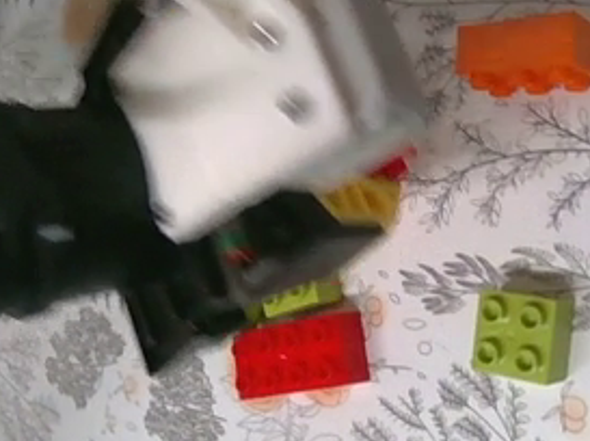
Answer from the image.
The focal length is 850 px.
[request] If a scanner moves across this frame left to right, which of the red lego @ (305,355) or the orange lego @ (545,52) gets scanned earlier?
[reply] The red lego
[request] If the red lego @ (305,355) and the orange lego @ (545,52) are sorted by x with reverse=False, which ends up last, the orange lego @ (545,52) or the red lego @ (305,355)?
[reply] The orange lego
